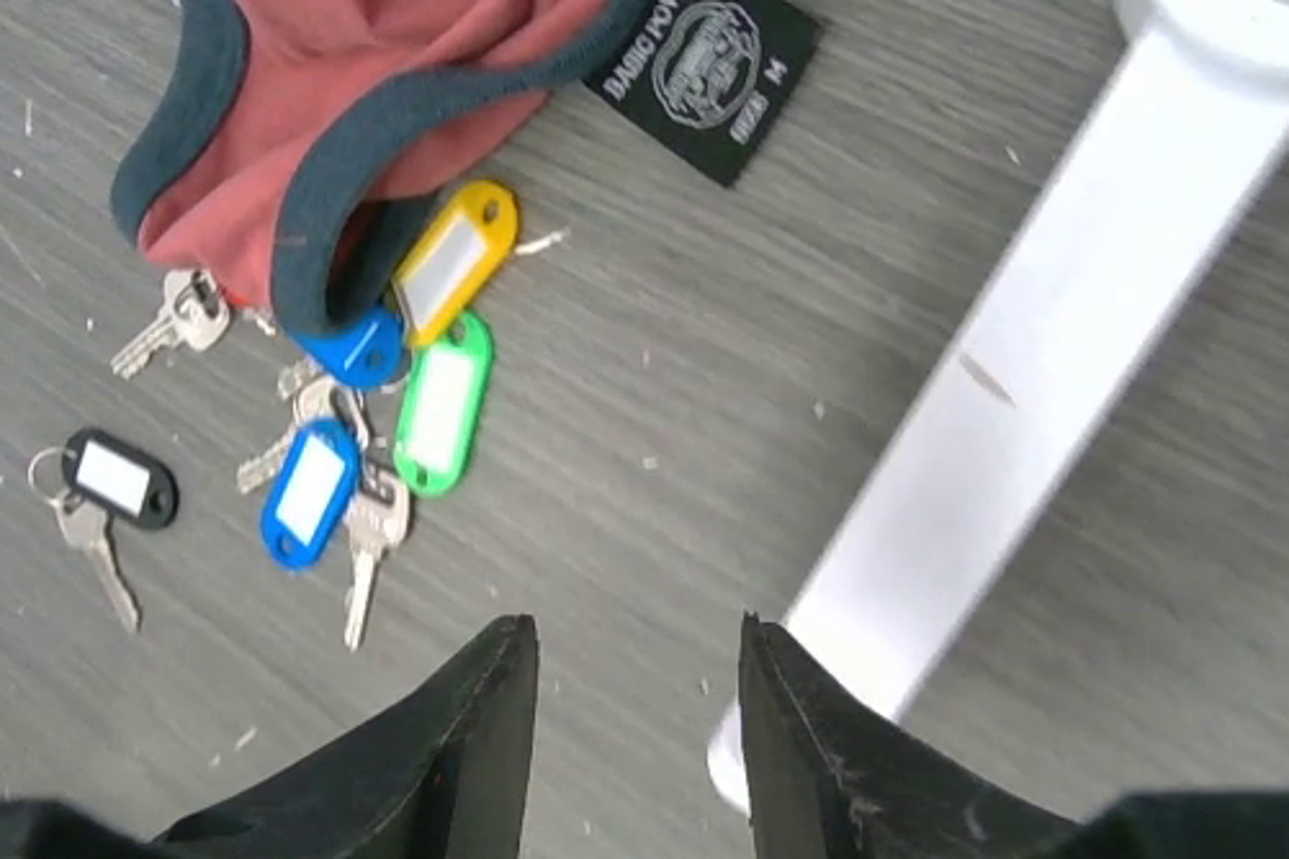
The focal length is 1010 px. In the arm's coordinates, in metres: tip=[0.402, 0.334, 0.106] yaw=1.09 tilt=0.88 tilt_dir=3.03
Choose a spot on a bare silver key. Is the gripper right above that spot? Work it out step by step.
Bare silver key: at (83, 520)
Spot straight below the gripper: (795, 574)
Gap right in the picture ~ -0.237 m
Gap up in the picture ~ 0.006 m
Picture right, in the arm's axes = (cos(yaw), sin(yaw)) = (cos(1.09), sin(1.09)) = (0.462, 0.887)
Picture up, in the arm's axes = (-sin(yaw), cos(yaw)) = (-0.887, 0.462)
Move = gap right * picture right + gap up * picture up = -0.237 * (0.462, 0.887) + 0.006 * (-0.887, 0.462) = (-0.115, -0.207) m
New position = tip + move = (0.402, 0.334) + (-0.115, -0.207) = (0.287, 0.127) m
Length of the move = sqrt((-0.115)**2 + (-0.207)**2) = 0.237 m
Lined up (within 0.02 m)? 0.237 >= 0.02, so no
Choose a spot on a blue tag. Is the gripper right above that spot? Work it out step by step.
Blue tag: at (317, 482)
Spot straight below the gripper: (795, 574)
Gap right in the picture ~ -0.135 m
Gap up in the picture ~ 0.020 m
Picture right, in the arm's axes = (cos(yaw), sin(yaw)) = (cos(1.09), sin(1.09)) = (0.462, 0.887)
Picture up, in the arm's axes = (-sin(yaw), cos(yaw)) = (-0.887, 0.462)
Move = gap right * picture right + gap up * picture up = -0.135 * (0.462, 0.887) + 0.020 * (-0.887, 0.462) = (-0.080, -0.111) m
New position = tip + move = (0.402, 0.334) + (-0.080, -0.111) = (0.322, 0.223) m
Length of the move = sqrt((-0.080)**2 + (-0.111)**2) = 0.137 m
Lined up (within 0.02 m)? 0.137 >= 0.02, so no
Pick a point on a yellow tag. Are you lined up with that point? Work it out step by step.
Yellow tag: at (472, 232)
Spot straight below the gripper: (795, 574)
Gap right in the picture ~ -0.078 m
Gap up in the picture ~ 0.081 m
Picture right, in the arm's axes = (cos(yaw), sin(yaw)) = (cos(1.09), sin(1.09)) = (0.462, 0.887)
Picture up, in the arm's axes = (-sin(yaw), cos(yaw)) = (-0.887, 0.462)
Move = gap right * picture right + gap up * picture up = -0.078 * (0.462, 0.887) + 0.081 * (-0.887, 0.462) = (-0.108, -0.032) m
New position = tip + move = (0.402, 0.334) + (-0.108, -0.032) = (0.294, 0.302) m
Length of the move = sqrt((-0.108)**2 + (-0.032)**2) = 0.113 m
Lined up (within 0.02 m)? 0.113 >= 0.02, so no
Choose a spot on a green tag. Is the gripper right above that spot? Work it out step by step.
Green tag: at (454, 366)
Spot straight below the gripper: (795, 574)
Gap right in the picture ~ -0.087 m
Gap up in the picture ~ 0.050 m
Picture right, in the arm's axes = (cos(yaw), sin(yaw)) = (cos(1.09), sin(1.09)) = (0.462, 0.887)
Picture up, in the arm's axes = (-sin(yaw), cos(yaw)) = (-0.887, 0.462)
Move = gap right * picture right + gap up * picture up = -0.087 * (0.462, 0.887) + 0.050 * (-0.887, 0.462) = (-0.085, -0.054) m
New position = tip + move = (0.402, 0.334) + (-0.085, -0.054) = (0.317, 0.280) m
Length of the move = sqrt((-0.085)**2 + (-0.054)**2) = 0.101 m
Lined up (within 0.02 m)? 0.101 >= 0.02, so no
